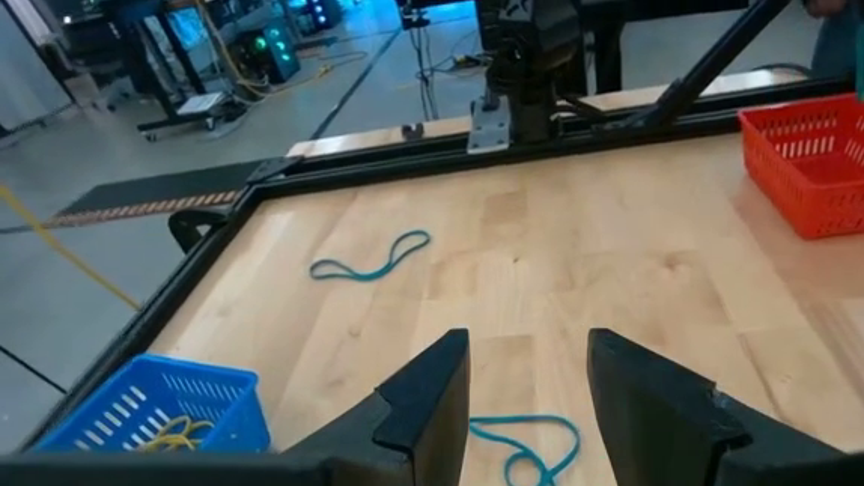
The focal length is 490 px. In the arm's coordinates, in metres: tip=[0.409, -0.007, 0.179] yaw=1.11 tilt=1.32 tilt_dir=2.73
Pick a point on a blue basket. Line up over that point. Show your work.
Blue basket: pixel (161, 388)
Spot straight below the gripper: below the picture
Offset right in the picture ≈ -0.268 m
Offset up in the picture ≈ 0.154 m
Picture right, in the arm's axes = (cos(yaw), sin(yaw)) = (cos(1.11), sin(1.11)) = (0.445, 0.896)
Picture up, in the arm's axes = (-sin(yaw), cos(yaw)) = (-0.896, 0.445)
Move = offset right × picture right + offset up × picture up = -0.268 × (0.445, 0.896) + 0.154 × (-0.896, 0.445) = (-0.257, -0.172) m
New position = tip + move = (0.409, -0.007) + (-0.257, -0.172) = (0.152, -0.179) m
Distance to move = √((-0.257)² + (-0.172)²) = 0.309 m
Lined up to begin with (within 0.02 m)? 0.309 ≥ 0.02, so no
